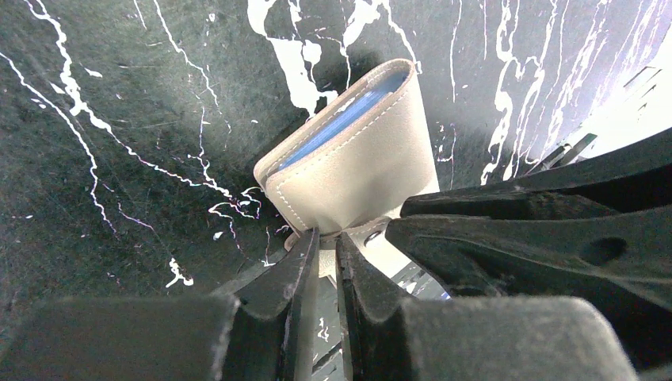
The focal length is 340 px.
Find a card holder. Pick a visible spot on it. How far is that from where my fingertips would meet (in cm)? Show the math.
Where the fingertips would meet: at (324, 234), depth ~ 14.9 cm
Card holder: at (357, 159), depth ~ 12.7 cm
Forward = object depth - fingertip depth = 12.7 - 14.9 = -2.2 cm
Right of the fingertips ~ 1.2 cm
Down from the fingertips ~ -3.1 cm
Straight-line distance = sqrt(forward**2 + right**2 + down**2) = sqrt((-2.2)**2 + 1.2**2 + (-3.1)**2) = 4.0 cm
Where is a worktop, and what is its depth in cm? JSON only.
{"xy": [119, 119], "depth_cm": 9.0}
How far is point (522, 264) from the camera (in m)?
0.09
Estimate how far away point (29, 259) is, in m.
0.09
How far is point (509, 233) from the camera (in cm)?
9.9
